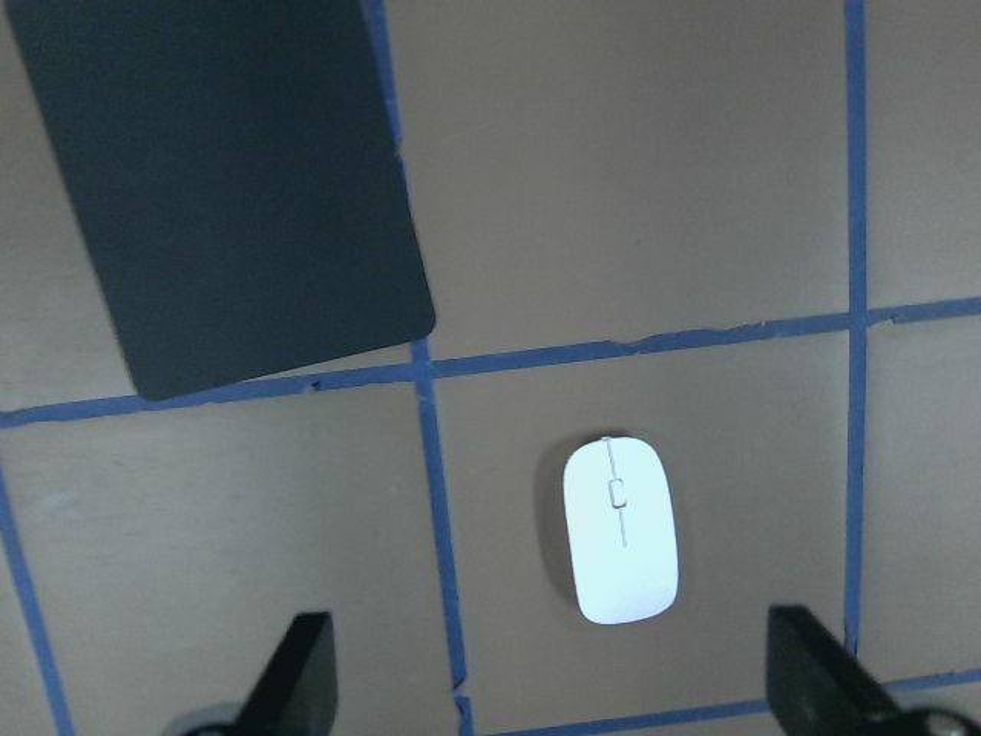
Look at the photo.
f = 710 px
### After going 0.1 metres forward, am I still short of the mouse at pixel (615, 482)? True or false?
True.

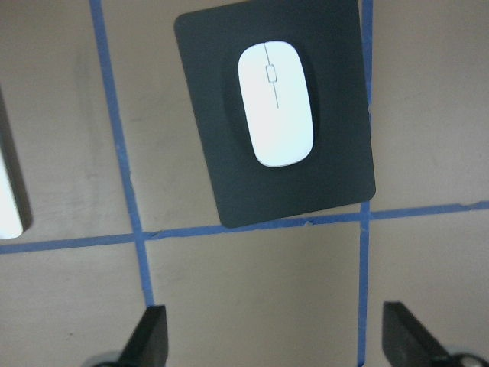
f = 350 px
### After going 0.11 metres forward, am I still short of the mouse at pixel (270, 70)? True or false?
True.

